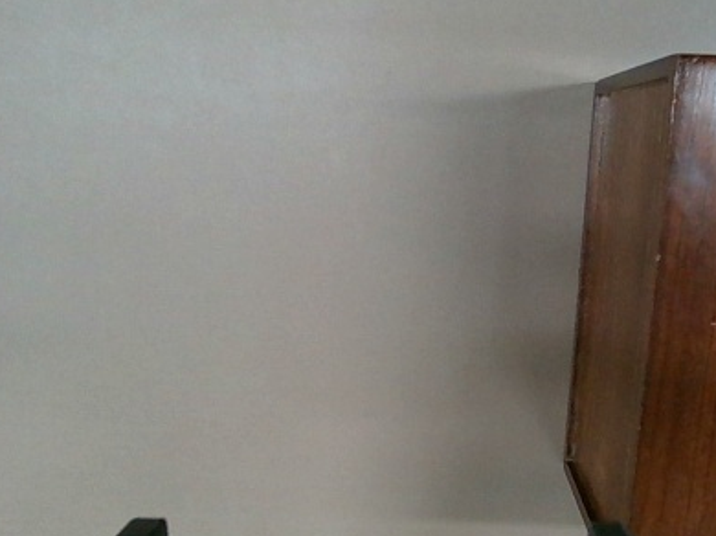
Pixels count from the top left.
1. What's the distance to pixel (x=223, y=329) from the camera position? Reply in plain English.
Pixel (x=223, y=329) lies at roughly 65.8 centimetres from the camera.
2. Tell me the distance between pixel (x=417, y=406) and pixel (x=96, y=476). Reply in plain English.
From pixel (x=417, y=406) to pixel (x=96, y=476) it is 31.7 centimetres.
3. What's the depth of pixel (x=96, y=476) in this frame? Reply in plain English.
In this image, the depth of pixel (x=96, y=476) is roughly 69.7 centimetres.
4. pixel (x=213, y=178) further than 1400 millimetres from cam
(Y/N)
N.
